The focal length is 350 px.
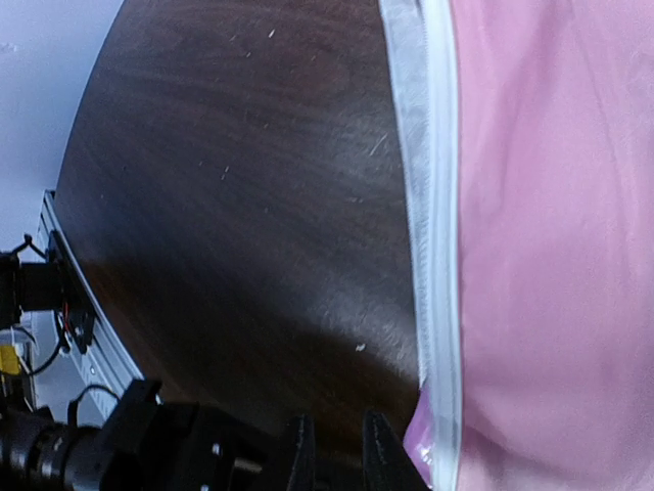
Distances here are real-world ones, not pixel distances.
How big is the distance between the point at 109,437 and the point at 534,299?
164mm

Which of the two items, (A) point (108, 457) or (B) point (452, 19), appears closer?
(A) point (108, 457)

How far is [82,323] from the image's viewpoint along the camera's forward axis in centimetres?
31.5

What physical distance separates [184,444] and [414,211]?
0.137 meters

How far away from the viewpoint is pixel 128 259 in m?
0.271

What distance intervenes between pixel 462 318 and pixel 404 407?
54 millimetres

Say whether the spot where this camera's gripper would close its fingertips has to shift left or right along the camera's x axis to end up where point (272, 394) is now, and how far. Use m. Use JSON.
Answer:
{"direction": "left", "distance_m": 0.036}

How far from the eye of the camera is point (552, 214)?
0.110m

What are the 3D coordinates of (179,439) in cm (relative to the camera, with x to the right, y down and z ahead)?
(-6.2, 7.9, 11.6)

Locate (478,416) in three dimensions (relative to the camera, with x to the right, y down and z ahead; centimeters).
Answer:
(5.7, 6.8, 11.6)

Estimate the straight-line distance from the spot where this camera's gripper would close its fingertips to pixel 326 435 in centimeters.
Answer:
8.8

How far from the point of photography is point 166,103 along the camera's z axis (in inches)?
9.88

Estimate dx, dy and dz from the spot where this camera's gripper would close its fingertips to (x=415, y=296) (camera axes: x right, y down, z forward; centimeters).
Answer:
(3.4, -3.2, 5.4)

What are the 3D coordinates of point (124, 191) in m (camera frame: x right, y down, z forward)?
(-0.194, -0.048, 0.281)

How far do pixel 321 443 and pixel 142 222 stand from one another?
8.59 inches

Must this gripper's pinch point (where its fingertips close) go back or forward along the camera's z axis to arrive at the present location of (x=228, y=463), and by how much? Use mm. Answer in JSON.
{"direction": "forward", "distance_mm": 26}

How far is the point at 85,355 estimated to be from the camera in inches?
13.00

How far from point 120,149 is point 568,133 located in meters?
0.357

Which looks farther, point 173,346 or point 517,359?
point 173,346

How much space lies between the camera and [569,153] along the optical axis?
10.7cm

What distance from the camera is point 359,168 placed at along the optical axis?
0.530 ft

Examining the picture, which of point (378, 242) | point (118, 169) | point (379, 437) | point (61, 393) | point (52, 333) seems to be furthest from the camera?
point (52, 333)

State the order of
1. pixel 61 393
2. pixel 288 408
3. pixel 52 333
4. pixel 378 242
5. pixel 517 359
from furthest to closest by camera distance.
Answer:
pixel 52 333, pixel 61 393, pixel 288 408, pixel 378 242, pixel 517 359

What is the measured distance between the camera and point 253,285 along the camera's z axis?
193mm

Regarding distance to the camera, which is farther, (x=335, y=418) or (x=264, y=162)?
(x=264, y=162)

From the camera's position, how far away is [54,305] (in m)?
0.326

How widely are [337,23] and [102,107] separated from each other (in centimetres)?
32.4
